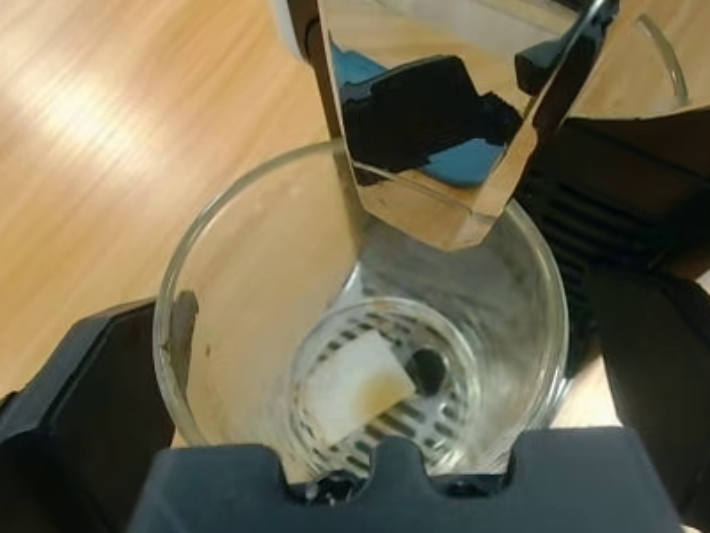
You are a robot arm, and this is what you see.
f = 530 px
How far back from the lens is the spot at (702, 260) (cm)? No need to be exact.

9 centimetres

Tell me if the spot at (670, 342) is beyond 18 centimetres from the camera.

no

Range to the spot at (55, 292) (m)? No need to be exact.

0.22 metres

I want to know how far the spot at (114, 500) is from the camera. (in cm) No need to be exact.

8 centimetres

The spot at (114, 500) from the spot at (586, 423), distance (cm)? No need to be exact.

15 centimetres

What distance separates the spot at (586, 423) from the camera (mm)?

177 millimetres

